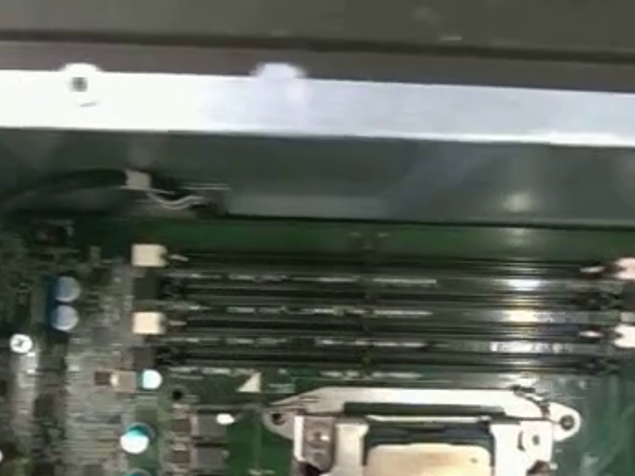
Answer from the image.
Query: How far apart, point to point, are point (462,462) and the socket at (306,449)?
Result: 1.9 in
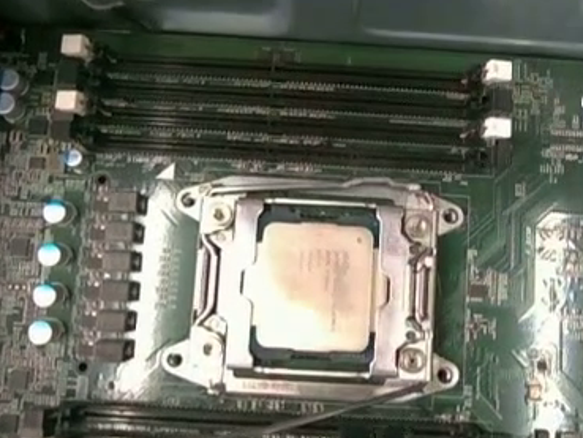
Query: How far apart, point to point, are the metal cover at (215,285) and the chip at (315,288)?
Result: 1.4 in
